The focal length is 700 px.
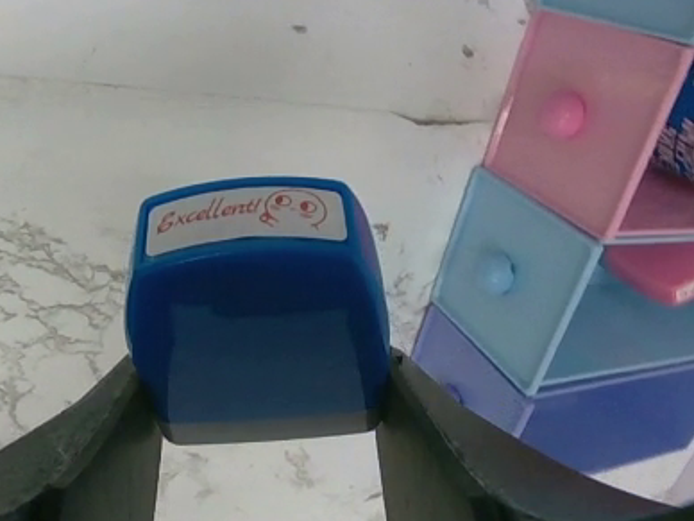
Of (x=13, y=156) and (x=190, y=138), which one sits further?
(x=190, y=138)

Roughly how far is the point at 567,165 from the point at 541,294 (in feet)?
0.176

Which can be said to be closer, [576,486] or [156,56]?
[576,486]

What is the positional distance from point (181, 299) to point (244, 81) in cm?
17.0

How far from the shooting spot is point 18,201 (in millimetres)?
235

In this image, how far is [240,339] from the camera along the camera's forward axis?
0.357ft

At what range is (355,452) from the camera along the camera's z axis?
0.400 metres

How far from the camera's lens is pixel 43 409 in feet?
0.930

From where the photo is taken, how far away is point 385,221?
322mm

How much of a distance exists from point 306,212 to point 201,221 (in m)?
0.015

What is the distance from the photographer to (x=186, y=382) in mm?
116

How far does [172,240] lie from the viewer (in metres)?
0.098

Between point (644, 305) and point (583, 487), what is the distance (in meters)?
0.362

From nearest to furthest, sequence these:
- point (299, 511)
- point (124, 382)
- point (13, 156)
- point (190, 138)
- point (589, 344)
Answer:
point (124, 382) < point (13, 156) < point (190, 138) < point (589, 344) < point (299, 511)

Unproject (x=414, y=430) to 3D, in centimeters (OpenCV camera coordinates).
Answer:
(1.0, 2.5, 10.4)

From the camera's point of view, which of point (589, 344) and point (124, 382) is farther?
point (589, 344)

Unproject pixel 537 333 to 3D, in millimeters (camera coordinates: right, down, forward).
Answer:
(79, 31, 302)

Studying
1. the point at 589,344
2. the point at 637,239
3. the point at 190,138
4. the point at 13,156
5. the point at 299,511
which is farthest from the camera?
the point at 299,511

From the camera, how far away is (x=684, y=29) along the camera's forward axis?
0.242 meters

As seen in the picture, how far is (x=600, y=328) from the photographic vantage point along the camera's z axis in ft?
1.228

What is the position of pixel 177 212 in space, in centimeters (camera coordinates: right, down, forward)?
(-2.5, -0.7, 10.2)

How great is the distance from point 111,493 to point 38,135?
0.558 feet

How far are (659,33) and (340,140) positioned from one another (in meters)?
0.120
